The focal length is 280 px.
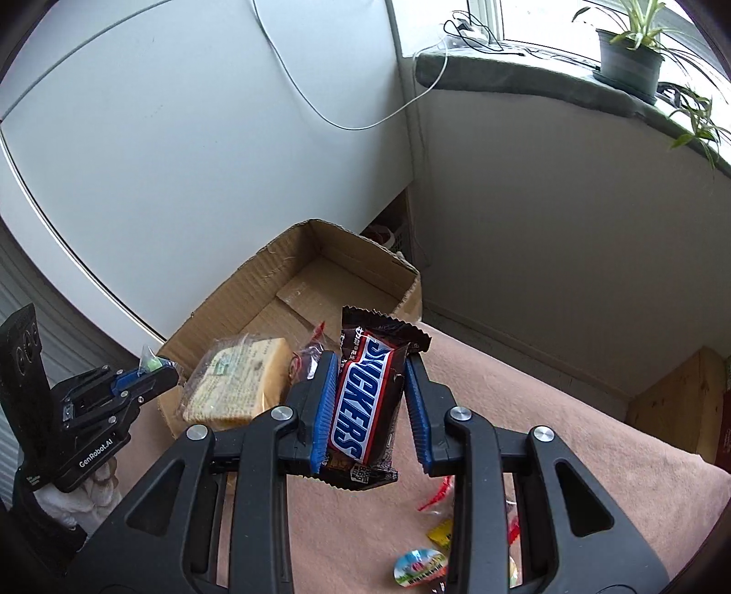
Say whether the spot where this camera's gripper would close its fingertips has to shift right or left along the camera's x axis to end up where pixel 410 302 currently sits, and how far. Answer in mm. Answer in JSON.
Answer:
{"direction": "right", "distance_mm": 35}

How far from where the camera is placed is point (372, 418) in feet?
0.326

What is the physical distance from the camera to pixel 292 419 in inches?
2.86

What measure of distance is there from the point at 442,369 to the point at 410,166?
539 mm

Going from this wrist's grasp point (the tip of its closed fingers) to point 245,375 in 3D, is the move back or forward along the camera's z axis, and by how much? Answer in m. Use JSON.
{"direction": "forward", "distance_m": 0.076}

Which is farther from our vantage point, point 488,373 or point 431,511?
point 488,373

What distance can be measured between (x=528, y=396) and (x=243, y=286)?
1.031ft

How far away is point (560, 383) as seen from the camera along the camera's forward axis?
2.603 feet

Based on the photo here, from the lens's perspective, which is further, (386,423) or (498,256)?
(498,256)

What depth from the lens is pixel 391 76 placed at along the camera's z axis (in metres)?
0.446

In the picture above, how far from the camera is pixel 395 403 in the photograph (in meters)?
0.105

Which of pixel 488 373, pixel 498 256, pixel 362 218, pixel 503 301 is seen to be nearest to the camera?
pixel 488 373

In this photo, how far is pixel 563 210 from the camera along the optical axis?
0.460 meters

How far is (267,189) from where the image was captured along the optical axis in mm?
359

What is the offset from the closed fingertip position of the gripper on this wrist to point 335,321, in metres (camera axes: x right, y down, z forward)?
(-0.034, -0.002, 0.165)

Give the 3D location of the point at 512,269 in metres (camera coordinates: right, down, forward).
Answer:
(0.383, -0.050, 0.671)

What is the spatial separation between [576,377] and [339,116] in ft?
3.492

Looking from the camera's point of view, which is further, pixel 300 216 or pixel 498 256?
pixel 498 256

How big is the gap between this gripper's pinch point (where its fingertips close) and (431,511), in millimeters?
156

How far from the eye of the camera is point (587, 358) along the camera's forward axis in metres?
0.682

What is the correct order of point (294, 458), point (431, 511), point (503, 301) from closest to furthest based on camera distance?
point (294, 458)
point (431, 511)
point (503, 301)

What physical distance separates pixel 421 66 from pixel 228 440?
607 millimetres

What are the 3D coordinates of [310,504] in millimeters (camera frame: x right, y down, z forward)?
(-49, 186, 187)

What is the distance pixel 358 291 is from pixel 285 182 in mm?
204

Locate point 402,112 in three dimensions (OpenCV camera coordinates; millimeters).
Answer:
(76, -381, 522)

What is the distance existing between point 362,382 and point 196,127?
32.0cm

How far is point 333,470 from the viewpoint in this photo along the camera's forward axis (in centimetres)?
9.8
